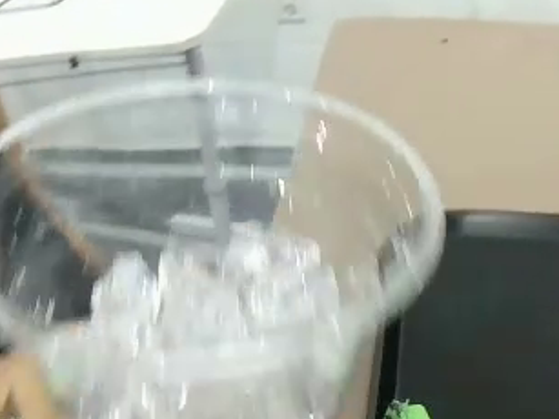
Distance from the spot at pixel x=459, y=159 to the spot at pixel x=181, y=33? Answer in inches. 17.8in
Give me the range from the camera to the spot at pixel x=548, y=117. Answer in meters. 0.584m
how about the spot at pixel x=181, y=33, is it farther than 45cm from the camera yes
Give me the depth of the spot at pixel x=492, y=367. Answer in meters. 0.372m
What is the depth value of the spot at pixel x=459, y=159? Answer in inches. 21.3in
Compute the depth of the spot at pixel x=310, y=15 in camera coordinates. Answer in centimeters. 178.6cm
